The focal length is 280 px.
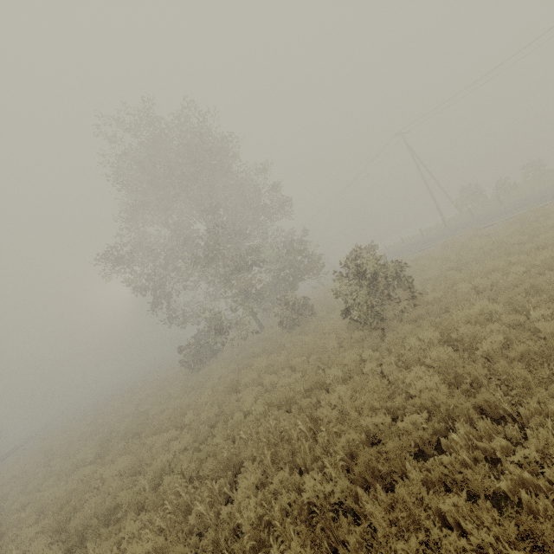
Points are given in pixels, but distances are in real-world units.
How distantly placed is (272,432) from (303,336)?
26.2 feet

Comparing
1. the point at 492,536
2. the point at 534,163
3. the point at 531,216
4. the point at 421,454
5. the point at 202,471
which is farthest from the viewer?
the point at 534,163

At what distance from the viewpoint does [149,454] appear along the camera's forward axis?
32.8 ft

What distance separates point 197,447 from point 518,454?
8472 millimetres

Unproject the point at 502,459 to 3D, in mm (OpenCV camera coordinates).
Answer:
(3026, 2445, 3717)

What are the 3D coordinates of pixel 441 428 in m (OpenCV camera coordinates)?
(2.88, 2.65, 4.87)

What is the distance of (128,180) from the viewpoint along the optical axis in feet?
67.7

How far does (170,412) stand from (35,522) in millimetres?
5380

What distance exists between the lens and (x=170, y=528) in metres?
5.71

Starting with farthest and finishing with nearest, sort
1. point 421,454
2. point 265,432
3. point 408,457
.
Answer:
point 265,432 → point 421,454 → point 408,457

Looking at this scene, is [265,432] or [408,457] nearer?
[408,457]

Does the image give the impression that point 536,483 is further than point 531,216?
No

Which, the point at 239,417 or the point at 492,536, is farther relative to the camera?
the point at 239,417

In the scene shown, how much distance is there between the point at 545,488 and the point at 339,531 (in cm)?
263

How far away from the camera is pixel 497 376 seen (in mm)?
5188

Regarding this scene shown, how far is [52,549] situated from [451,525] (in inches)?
400

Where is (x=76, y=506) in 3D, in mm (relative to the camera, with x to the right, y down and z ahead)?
(-6330, 7260, 8750)

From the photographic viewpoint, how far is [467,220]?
2455cm

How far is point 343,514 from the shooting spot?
14.7ft

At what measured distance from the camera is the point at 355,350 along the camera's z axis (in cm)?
962
